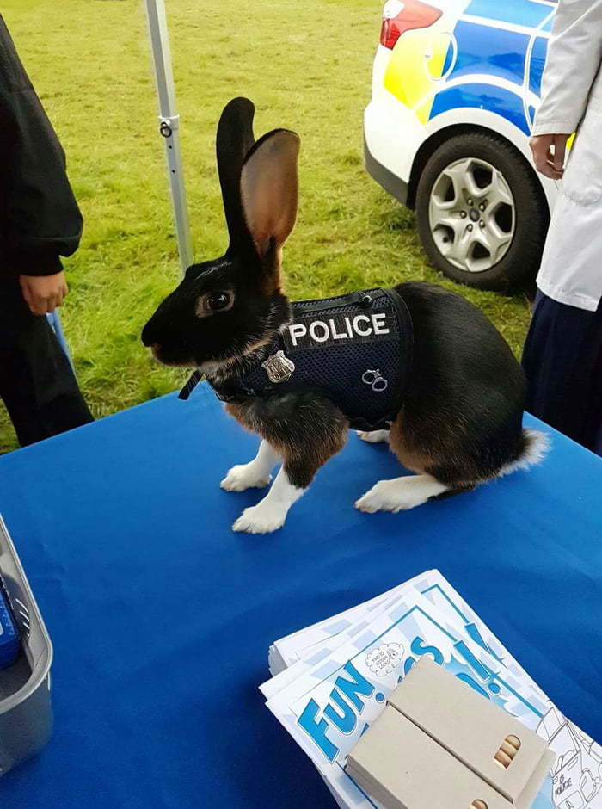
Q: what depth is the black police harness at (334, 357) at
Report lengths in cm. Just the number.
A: 101.4
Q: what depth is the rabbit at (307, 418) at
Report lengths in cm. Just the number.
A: 102.5
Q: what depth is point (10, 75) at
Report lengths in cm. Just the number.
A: 112.8
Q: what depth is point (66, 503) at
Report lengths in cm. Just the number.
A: 107.4
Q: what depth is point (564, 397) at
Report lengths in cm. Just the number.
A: 145.9
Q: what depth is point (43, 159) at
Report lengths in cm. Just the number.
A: 117.3
